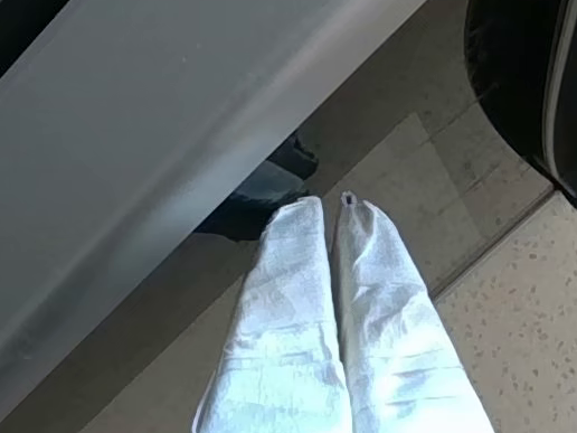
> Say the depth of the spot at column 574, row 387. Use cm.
~31.3 cm
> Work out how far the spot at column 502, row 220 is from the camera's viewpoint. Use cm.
~33.5 cm
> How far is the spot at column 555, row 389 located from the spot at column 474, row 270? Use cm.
~6.3 cm
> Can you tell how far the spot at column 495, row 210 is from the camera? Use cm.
~33.7 cm
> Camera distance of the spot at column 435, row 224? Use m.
~0.346 m
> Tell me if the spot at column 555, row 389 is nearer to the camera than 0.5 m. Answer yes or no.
Yes
